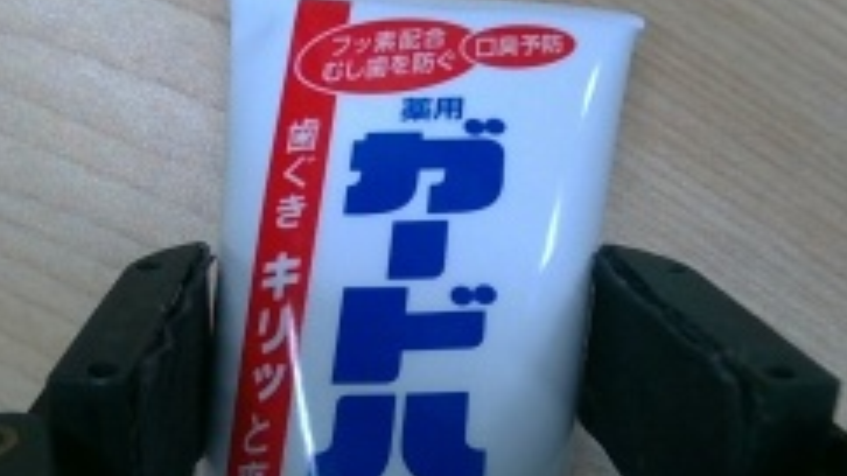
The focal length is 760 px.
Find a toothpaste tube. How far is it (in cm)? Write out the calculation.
Pixel: (418, 358)
Endpoints: (221, 326), (580, 353)
Size in the image = √((580 - 221)² + (353 - 326)²) = 360 px
Physical size ≈ 4.1 cm
Distance from the camera = focal length × physical size / size in the image = 760 × 4.1 / 360 = 8.7 cm
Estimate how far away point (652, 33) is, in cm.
12.1
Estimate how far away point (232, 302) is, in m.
0.09
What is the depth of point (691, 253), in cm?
11.6
